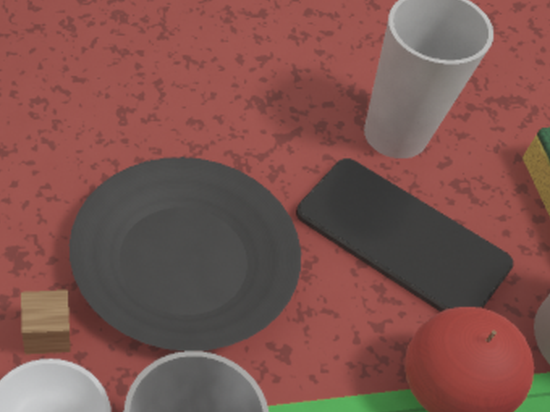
What distance separates the block at (46, 322) from the camera? Measure in cm. Number only.
=> 56.6
What distance separates pixel (478, 222) from the camera? Measure in cm. Number only.
=> 70.4
What distance separates pixel (101, 409) from the camera? Measure in cm. Number only.
=> 55.2
What distance separates the cup at (418, 78) from the camera? Measure in cm. Number only.
=> 65.2
What distance separates pixel (541, 194) from the camera? Measure in cm. Number only.
=> 72.3
